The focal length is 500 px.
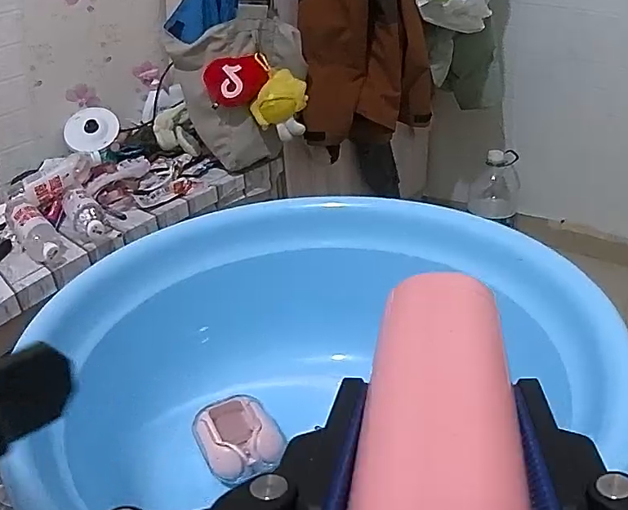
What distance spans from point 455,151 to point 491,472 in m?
1.628

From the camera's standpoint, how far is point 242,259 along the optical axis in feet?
0.976

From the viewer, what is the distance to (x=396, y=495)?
2.95 inches

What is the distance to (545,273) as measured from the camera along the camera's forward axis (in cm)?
21.5

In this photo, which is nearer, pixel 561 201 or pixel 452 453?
pixel 452 453

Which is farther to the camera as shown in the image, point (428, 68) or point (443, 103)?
point (443, 103)

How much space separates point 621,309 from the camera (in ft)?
3.815

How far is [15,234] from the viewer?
2.636ft

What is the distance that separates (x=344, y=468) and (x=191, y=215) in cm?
90.7

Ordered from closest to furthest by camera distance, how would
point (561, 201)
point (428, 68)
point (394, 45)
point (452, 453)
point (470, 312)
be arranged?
1. point (452, 453)
2. point (470, 312)
3. point (394, 45)
4. point (428, 68)
5. point (561, 201)

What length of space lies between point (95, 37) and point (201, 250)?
1070 millimetres

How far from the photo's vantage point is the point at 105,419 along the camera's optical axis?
220 mm

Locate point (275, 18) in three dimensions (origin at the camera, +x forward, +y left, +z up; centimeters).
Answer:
(93.3, 9.8, 47.1)

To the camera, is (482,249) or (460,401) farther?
(482,249)

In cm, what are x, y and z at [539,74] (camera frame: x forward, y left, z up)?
(130.6, -64.4, 54.6)

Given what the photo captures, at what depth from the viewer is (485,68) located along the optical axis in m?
1.194

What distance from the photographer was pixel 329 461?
0.088 m

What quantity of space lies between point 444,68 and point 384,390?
119.5 centimetres

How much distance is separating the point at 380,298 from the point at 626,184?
133.1 cm

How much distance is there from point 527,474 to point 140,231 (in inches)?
34.23

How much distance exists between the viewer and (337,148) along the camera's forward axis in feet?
3.853

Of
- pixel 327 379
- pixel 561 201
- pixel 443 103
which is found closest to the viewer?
pixel 327 379

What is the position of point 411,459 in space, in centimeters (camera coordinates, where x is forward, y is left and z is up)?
(8.1, -1.6, -3.6)
